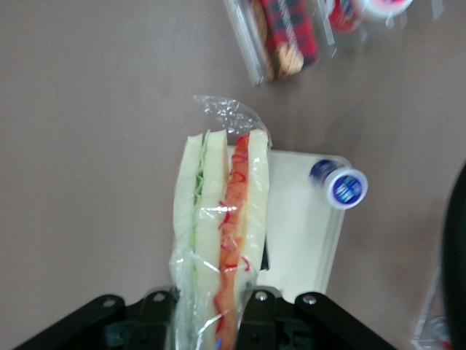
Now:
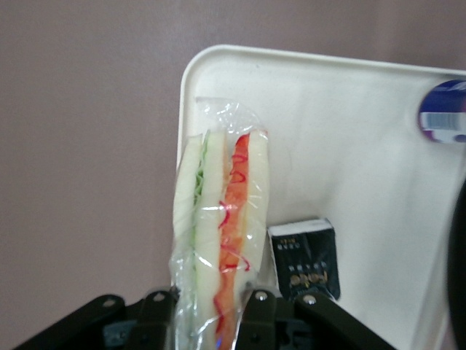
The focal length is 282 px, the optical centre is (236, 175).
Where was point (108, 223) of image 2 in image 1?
[144, 231]
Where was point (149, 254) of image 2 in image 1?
[167, 247]
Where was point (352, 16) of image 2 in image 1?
[275, 126]
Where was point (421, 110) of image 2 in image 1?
[310, 173]
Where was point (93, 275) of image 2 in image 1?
[134, 259]
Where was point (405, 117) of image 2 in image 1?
[304, 176]
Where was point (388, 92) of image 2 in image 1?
[294, 164]
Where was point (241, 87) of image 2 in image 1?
hidden
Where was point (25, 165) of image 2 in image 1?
[98, 200]
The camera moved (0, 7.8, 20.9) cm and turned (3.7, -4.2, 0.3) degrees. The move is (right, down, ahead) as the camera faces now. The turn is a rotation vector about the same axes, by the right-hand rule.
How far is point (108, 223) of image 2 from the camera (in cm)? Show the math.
In image 1: (144, 231)
Lens distortion: small
Without the rotation = (144, 231) rotated by (-3.7, 4.2, -0.3) degrees = (166, 249)
Disparity in x = 166 - 108 = 58 px
Pixels from centre = 166 - 236 = -70 px
Depth = (focal length * move right - pixels from centre * move ahead) / disparity = (282 * 0 - (-70) * 20.9) / 58 = (0 - (-1463)) / 58 = 1463 / 58 = 25.2 cm
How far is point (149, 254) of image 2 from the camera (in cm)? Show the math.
In image 1: (167, 247)
Lens distortion: small
Without the rotation = (167, 247) rotated by (-3.7, 4.2, -0.3) degrees = (188, 266)
Disparity in x = 188 - 149 = 39 px
Pixels from centre = 188 - 236 = -48 px
Depth = (focal length * move right - pixels from centre * move ahead) / disparity = (282 * 0 - (-48) * 20.9) / 39 = (0 - (-1003.2)) / 39 = 1003.2 / 39 = 25.7 cm
